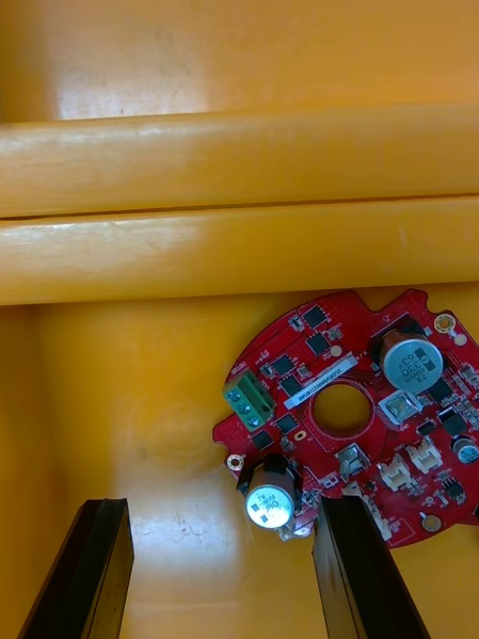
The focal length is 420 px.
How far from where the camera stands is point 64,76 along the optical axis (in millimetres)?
123

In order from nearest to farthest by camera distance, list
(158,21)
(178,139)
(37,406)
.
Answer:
(178,139)
(158,21)
(37,406)

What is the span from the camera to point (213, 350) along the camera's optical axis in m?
0.145

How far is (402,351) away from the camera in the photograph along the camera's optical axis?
118mm

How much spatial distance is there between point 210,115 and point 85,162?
0.91 inches

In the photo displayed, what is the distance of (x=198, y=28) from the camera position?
0.121m

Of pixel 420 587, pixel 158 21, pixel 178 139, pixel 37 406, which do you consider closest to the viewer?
pixel 178 139

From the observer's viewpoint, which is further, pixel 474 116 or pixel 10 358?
pixel 10 358

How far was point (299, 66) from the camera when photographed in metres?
0.125

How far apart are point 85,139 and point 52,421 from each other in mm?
113

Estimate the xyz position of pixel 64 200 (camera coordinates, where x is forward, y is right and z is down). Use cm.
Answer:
(7.4, -3.1, -2.1)

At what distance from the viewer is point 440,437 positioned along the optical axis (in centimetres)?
13.8

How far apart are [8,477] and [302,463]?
95 mm

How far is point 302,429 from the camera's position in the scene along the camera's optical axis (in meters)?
0.146

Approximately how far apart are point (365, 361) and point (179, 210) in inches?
3.47

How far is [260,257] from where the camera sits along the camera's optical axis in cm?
7.5

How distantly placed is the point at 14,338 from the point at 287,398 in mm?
91

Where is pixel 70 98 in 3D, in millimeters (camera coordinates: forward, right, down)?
(125, -52, -68)

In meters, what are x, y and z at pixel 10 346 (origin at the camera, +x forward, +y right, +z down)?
(0.127, -0.071, 0.008)

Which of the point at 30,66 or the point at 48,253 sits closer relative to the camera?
the point at 48,253

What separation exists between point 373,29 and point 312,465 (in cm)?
14.0

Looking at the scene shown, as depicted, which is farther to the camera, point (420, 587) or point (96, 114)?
point (420, 587)

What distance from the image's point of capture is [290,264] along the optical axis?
0.075 meters
